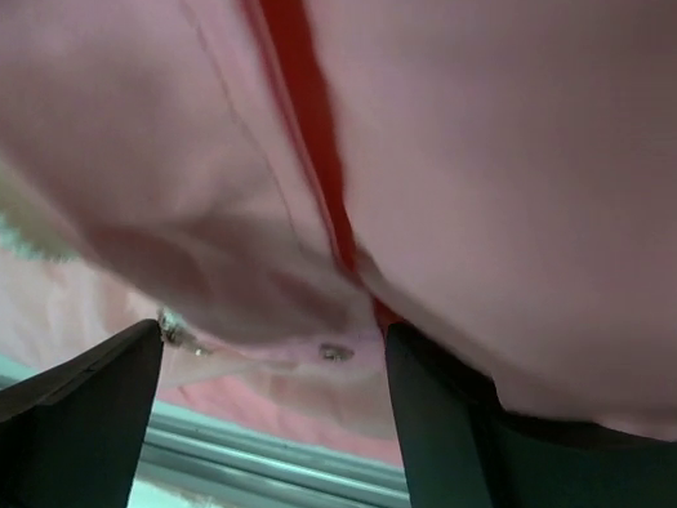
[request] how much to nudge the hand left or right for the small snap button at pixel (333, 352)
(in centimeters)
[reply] right: 1.9 centimeters
